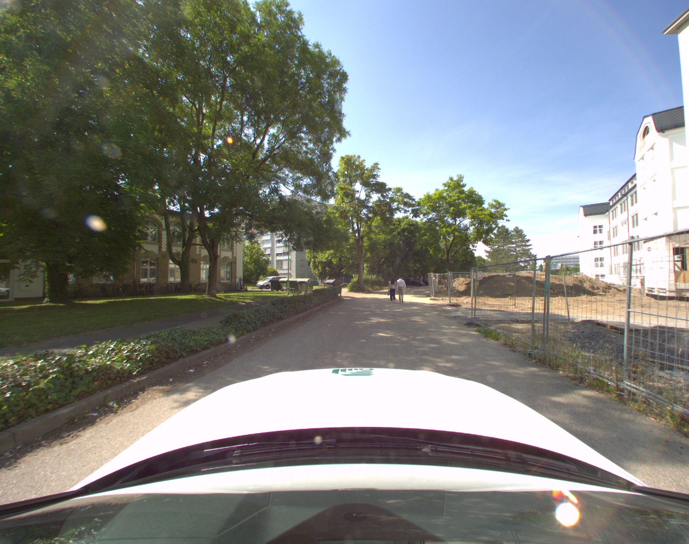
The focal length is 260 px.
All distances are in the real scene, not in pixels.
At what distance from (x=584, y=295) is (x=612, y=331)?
53.8 feet

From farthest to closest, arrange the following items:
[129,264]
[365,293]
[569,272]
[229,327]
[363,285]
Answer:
[569,272] > [363,285] > [365,293] > [129,264] > [229,327]

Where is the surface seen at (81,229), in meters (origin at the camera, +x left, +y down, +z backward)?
(10.76, -1.61, -10.37)

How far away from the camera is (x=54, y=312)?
10065mm

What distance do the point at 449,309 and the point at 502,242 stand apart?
245 feet

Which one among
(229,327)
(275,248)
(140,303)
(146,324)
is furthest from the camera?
(275,248)

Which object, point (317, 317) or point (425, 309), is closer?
point (317, 317)

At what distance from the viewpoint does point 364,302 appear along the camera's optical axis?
16568 mm

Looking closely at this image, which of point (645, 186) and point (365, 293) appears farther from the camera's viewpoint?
point (645, 186)

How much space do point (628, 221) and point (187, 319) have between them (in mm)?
72682

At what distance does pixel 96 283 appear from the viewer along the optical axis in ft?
66.2

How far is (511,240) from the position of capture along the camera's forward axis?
244ft

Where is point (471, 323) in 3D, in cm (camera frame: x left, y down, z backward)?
(-415, 176, -873)

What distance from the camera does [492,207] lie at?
22.3 metres

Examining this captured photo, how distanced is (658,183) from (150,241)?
5233 cm

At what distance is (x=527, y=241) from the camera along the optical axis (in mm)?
73663

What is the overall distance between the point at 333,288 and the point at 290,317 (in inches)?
355

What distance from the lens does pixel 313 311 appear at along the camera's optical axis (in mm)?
11321

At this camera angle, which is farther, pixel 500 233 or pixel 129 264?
pixel 500 233

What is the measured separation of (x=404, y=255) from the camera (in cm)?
4112

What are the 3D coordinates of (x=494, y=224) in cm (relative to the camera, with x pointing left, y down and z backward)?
(-1352, -424, -2398)

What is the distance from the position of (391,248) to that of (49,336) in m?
28.0

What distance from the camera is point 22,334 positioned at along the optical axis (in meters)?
6.24
